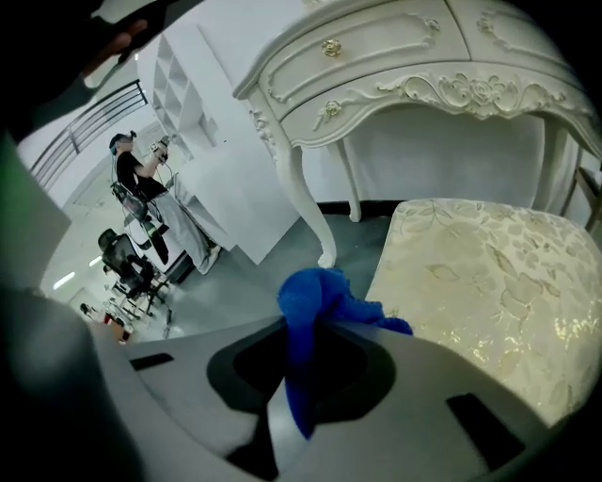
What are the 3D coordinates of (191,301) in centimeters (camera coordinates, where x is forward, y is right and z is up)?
(106.8, -105.5, -54.2)

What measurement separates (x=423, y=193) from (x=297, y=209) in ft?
2.00

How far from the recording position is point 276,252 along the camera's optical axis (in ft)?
3.24

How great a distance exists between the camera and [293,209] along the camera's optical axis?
113.0 cm

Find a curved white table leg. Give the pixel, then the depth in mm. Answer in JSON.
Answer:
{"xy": [306, 198], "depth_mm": 442}

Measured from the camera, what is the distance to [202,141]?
3.391 ft

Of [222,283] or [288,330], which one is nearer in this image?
[288,330]

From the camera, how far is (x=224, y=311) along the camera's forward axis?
0.83m

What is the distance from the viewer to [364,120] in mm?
192

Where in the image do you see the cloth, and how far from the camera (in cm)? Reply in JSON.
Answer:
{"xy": [320, 296], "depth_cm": 10.0}

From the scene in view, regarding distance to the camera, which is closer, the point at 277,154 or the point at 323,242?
the point at 277,154

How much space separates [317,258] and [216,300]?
0.82 meters

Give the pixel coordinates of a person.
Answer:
(141, 179)

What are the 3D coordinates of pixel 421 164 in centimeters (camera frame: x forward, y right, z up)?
(46.1, 51.1, 34.5)

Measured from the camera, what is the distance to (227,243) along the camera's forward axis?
135.5 centimetres

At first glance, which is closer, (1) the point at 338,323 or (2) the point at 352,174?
(1) the point at 338,323

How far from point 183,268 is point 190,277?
0.14 metres

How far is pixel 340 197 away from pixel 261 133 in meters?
0.66

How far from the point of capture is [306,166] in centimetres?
84.6

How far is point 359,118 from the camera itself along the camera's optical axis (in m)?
0.19

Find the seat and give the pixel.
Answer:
(488, 281)
